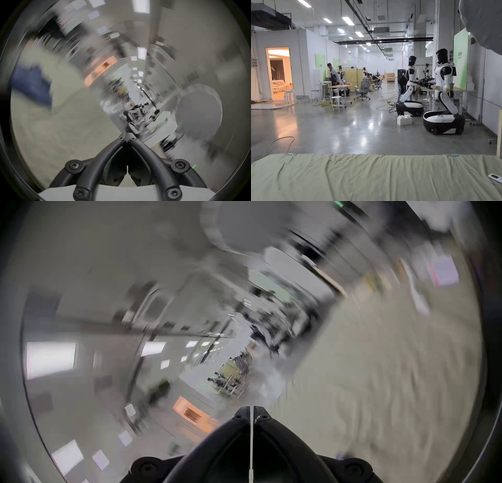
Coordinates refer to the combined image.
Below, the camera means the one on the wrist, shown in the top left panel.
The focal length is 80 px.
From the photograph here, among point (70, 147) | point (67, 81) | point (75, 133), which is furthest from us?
point (67, 81)

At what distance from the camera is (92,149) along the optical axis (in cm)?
48.3

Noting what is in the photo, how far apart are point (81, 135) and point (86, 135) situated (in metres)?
0.052

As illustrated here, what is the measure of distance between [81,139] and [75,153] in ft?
0.419

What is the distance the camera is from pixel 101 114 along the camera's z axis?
102.1 cm

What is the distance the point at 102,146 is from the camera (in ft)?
1.987

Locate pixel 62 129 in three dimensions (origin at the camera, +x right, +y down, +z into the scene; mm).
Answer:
(-380, 170, 340)

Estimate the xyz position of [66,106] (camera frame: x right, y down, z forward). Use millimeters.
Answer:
(-450, 45, 484)

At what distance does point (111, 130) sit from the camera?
1.023 meters

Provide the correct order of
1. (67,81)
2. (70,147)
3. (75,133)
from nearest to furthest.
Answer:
(70,147), (75,133), (67,81)

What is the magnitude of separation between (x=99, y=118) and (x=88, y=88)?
503mm

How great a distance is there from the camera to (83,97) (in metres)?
0.827

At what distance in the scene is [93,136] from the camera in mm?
589

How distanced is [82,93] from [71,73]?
32.1 cm

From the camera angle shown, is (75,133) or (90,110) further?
(90,110)

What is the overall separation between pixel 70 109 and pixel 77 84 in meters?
0.442

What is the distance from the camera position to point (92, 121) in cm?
72.4

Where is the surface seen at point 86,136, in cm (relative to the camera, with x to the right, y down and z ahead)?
(-30.6, 28.0, 51.9)

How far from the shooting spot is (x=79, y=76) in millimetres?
1022

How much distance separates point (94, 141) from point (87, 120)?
209mm

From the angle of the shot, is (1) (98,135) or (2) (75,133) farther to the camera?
(1) (98,135)

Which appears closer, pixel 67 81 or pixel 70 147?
pixel 70 147

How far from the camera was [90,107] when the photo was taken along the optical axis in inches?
32.89
